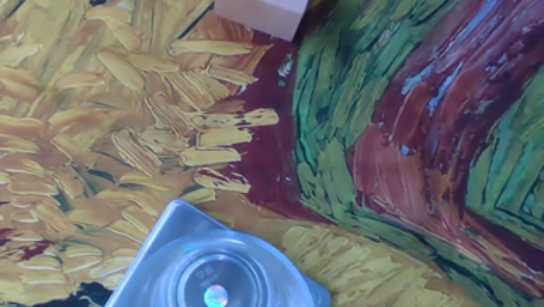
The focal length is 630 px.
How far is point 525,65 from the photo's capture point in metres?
0.460

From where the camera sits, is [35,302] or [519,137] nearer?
[35,302]

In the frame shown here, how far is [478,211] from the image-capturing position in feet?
1.468

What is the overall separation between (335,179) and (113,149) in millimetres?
155

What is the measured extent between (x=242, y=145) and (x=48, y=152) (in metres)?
0.134

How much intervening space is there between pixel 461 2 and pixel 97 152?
27.6cm

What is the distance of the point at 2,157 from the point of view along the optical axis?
42.5 centimetres

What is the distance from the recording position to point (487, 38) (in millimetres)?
460

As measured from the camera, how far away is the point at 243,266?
1.374ft

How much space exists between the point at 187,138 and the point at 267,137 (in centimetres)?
5.6

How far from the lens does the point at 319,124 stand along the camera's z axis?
0.446m

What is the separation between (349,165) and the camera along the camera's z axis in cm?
44.4

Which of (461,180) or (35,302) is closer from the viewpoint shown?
(35,302)

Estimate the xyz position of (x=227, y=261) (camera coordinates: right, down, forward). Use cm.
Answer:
(-3.0, 7.1, 41.9)

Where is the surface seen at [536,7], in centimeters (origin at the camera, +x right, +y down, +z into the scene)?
(18.6, -10.2, 46.5)

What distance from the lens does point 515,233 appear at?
17.64 inches

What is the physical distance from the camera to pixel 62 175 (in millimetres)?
427

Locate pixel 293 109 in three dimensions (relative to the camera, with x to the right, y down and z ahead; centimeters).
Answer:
(1.5, -3.1, 44.5)

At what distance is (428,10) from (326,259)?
0.620 feet

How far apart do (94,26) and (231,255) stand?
185 mm

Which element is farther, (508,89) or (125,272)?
(508,89)
